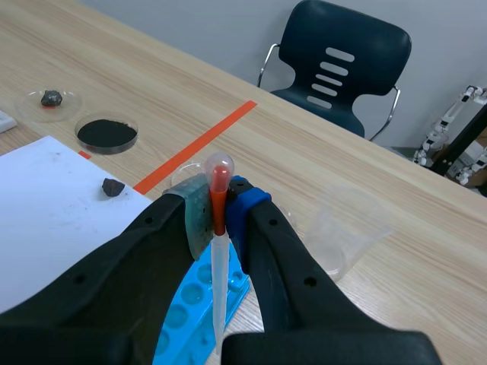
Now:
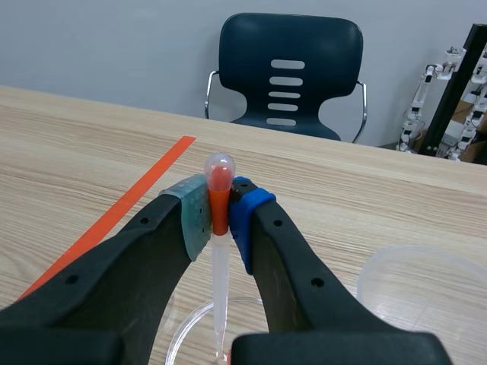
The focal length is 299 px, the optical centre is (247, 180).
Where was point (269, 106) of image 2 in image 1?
[313, 85]
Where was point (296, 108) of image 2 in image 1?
[335, 94]
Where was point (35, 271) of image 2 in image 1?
[163, 158]
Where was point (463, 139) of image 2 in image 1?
[478, 162]
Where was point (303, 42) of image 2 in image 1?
[358, 39]
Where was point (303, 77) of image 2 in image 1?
[349, 70]
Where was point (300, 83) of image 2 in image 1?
[346, 74]
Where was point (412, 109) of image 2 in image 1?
[442, 122]
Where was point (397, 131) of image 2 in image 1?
[421, 138]
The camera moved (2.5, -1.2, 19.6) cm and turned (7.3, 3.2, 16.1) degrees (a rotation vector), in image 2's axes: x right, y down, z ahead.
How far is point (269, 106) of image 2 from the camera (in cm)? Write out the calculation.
Same point in image 1: (313, 85)
Lens distortion: small
With the camera's turn undone = (313, 85) rotated by (-7.3, -3.2, -16.1) degrees = (272, 114)
Disparity in y = 114 - 106 = 8 px, too small to triangulate
Estimated depth ~ 106.2 cm
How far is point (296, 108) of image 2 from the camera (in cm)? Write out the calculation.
Same point in image 1: (335, 94)
Lens distortion: small
With the camera's turn undone = (335, 94) rotated by (-7.3, -3.2, -16.1) degrees = (294, 117)
Disparity in y = 117 - 108 = 9 px, too small to triangulate
Estimated depth ~ 105.4 cm
